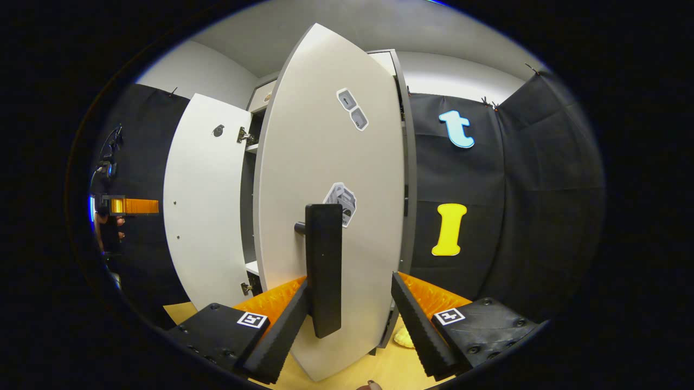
(1) Is the spot at (238, 91) nearer the camera than the spot at (245, 129) is?
a) No
b) Yes
Solution: a)
(2) Is the spot at (434, 232) nearer the camera than the spot at (274, 192) is?
a) Yes
b) No
Solution: b)
(3) Is the spot at (391, 180) nearer the camera than the spot at (436, 115) is?
a) No
b) Yes
Solution: b)
(4) In this picture, how far from the camera is the spot at (450, 196)?
a) 408 millimetres
b) 777 millimetres
Solution: b)
(5) how far is the spot at (436, 115) from the spot at (274, 192) in real life
a) 1041 millimetres
b) 726 millimetres
Solution: a)
(6) Compute the norm of the vector from the spot at (238, 91) to the spot at (391, 180).
a) 547 millimetres
b) 2100 millimetres
c) 279 millimetres
d) 1072 millimetres
Solution: b)
